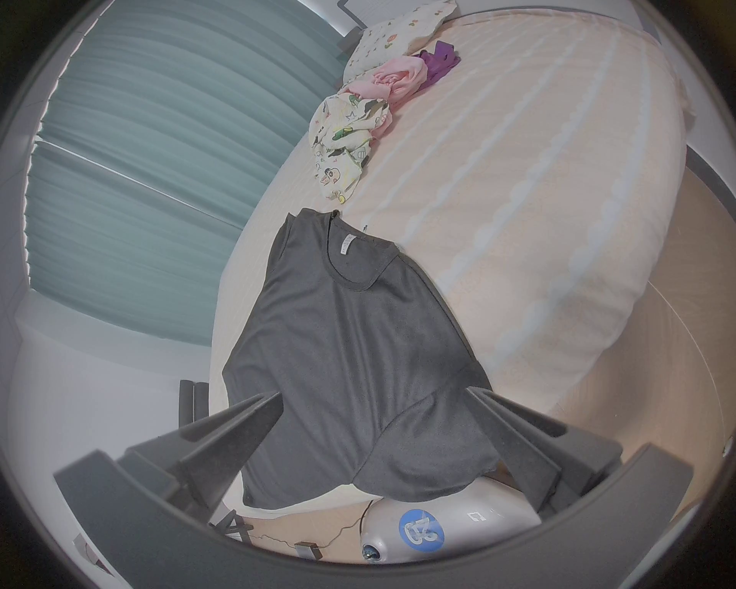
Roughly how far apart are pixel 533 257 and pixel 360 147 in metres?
0.331

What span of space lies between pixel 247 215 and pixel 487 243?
70.63 inches

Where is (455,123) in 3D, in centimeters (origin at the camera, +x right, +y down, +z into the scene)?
(12.7, -24.7, 21.7)

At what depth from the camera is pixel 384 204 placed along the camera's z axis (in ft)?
0.861

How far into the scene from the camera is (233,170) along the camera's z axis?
1153 millimetres

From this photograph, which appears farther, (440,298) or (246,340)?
(246,340)

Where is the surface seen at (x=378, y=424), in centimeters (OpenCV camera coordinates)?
(1.1, 12.3, 16.8)

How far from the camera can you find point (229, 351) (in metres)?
0.596

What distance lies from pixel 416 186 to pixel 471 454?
28.7cm

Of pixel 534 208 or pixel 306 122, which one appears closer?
pixel 534 208

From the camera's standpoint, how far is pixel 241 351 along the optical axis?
467mm

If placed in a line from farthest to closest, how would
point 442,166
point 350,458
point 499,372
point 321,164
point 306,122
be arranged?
point 306,122, point 321,164, point 442,166, point 350,458, point 499,372

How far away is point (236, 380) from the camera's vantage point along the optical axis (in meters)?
0.448

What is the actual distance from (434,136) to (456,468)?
0.393 m

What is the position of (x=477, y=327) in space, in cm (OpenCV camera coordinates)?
(8.7, 2.6, 14.4)

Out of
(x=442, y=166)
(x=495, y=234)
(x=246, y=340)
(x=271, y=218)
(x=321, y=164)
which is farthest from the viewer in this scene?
(x=271, y=218)

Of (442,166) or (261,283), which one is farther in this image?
(261,283)

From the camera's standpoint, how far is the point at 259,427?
0.219 feet

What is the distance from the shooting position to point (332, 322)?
255 mm

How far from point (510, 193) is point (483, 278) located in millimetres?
90

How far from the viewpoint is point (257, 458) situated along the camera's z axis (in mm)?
297

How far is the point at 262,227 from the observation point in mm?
763

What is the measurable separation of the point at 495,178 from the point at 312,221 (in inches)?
12.06
